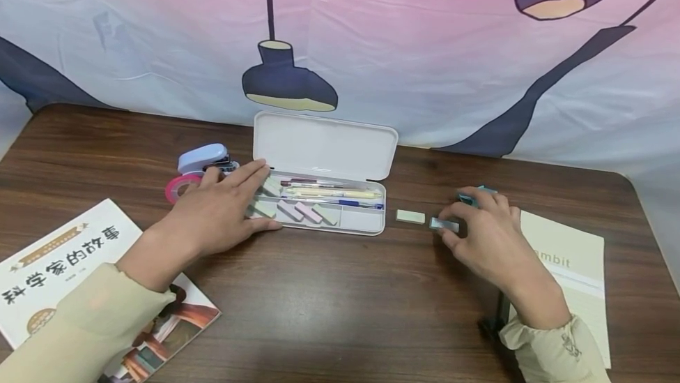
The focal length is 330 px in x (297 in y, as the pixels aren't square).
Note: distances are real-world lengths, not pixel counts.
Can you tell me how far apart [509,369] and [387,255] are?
0.697ft

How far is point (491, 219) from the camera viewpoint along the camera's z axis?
0.384 metres

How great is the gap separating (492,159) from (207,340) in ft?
1.739

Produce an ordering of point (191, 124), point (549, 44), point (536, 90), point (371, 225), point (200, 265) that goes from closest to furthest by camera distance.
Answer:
1. point (549, 44)
2. point (536, 90)
3. point (200, 265)
4. point (371, 225)
5. point (191, 124)

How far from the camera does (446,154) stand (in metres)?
0.564

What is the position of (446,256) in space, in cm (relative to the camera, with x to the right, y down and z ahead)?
(15.4, 10.4, 47.2)

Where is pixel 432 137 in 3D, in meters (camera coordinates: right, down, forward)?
(0.139, -0.089, 0.490)

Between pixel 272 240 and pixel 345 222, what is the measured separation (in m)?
0.107

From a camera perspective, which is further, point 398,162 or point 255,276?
point 398,162

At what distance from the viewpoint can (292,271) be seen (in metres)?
0.433

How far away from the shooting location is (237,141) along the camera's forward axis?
52.8cm

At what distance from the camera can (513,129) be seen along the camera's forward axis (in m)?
0.448

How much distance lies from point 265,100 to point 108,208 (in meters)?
0.257

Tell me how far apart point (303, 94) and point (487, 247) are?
0.955 feet

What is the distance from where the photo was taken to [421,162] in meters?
0.555

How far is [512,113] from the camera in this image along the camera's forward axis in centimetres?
42.0

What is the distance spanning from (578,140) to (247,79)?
1.494 feet

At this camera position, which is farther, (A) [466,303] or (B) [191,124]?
(B) [191,124]

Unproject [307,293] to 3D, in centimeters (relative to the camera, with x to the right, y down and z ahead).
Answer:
(-4.1, 14.5, 42.2)

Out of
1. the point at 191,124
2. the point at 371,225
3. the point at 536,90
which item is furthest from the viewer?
the point at 191,124

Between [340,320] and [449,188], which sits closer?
[340,320]

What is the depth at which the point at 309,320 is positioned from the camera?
0.405m

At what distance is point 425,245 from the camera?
0.479 meters
